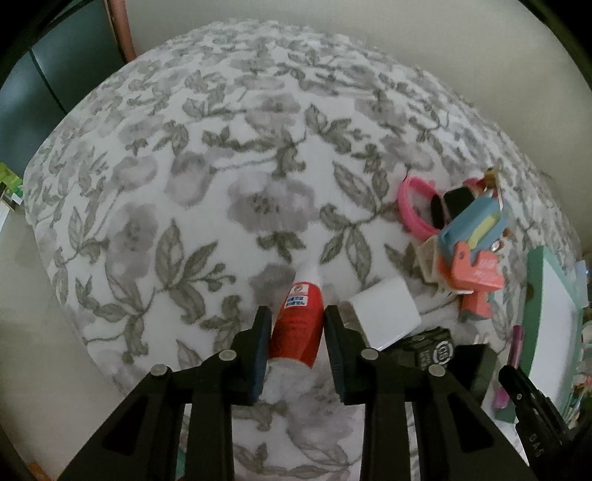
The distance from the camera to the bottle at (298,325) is 10 centimeters.
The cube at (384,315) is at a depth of 13 centimeters.
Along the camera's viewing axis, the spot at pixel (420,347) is 13 centimeters out.
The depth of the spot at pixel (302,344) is 10 centimeters.
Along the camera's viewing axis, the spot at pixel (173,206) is 17 centimeters out.
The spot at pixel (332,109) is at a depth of 22 centimeters.
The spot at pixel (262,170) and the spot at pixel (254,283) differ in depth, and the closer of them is the spot at pixel (254,283).
